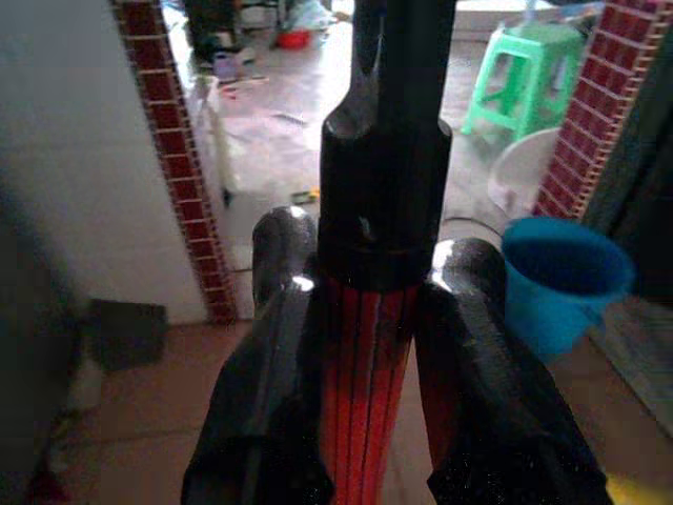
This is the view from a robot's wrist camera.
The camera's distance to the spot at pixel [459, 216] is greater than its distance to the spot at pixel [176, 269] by 17.0 in.
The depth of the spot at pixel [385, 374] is 4.2 in.
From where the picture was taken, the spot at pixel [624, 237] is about 40.2 in away.
